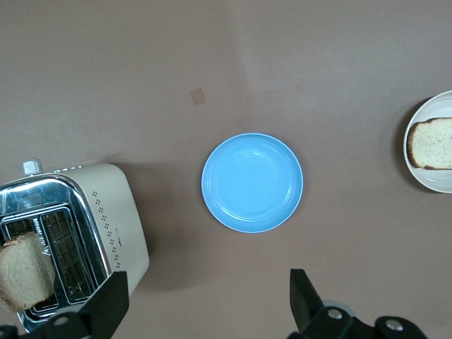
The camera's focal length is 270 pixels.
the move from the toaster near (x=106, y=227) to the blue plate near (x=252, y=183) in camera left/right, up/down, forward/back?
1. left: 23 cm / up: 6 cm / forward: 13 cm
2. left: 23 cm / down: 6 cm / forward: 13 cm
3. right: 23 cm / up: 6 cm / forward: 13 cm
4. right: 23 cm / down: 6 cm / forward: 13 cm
3

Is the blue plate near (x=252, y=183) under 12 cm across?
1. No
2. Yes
1

